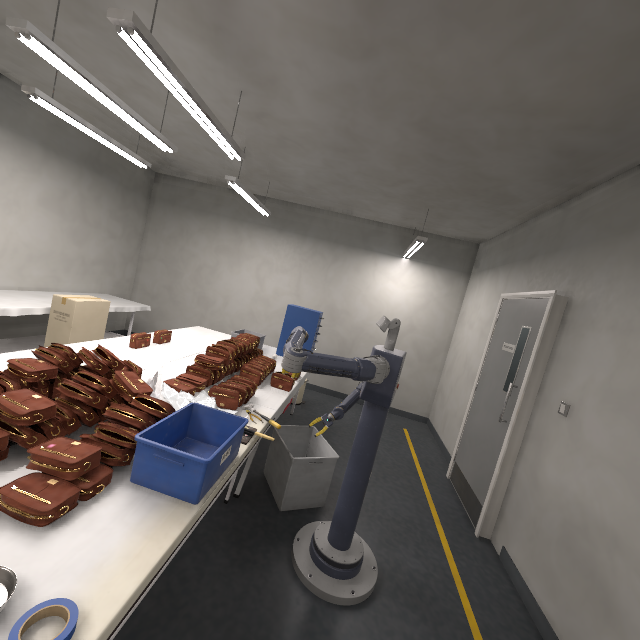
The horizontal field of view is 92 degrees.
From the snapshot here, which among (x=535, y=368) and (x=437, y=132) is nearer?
(x=437, y=132)

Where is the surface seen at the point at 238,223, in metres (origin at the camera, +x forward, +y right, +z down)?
(5.128, -1.358, -1.608)

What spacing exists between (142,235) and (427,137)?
4.959m

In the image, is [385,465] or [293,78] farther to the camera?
[385,465]

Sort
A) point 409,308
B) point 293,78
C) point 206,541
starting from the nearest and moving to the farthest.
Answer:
point 206,541
point 293,78
point 409,308

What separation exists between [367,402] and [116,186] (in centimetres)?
500.1

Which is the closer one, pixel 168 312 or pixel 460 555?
pixel 460 555

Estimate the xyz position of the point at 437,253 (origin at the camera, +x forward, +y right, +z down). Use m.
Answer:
(4.735, 1.808, -1.023)

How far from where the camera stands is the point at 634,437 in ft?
5.083

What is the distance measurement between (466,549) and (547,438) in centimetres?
103.5

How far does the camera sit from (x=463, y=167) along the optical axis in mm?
2572

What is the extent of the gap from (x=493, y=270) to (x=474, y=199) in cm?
113.0

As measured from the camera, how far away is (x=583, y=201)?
2.451 meters

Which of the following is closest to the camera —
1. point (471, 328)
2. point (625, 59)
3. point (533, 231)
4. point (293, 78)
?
point (625, 59)

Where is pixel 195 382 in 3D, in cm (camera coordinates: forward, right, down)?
(205.0, -82.9, 41.6)

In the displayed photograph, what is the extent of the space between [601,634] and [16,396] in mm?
2775

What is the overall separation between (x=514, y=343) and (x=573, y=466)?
3.608 ft

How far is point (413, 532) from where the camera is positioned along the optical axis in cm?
235.3

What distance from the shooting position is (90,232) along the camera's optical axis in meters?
4.381

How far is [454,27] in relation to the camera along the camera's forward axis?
1.390 meters

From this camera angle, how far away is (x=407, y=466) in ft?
11.010

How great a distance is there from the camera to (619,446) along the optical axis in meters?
1.615

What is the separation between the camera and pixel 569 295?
2.321 metres
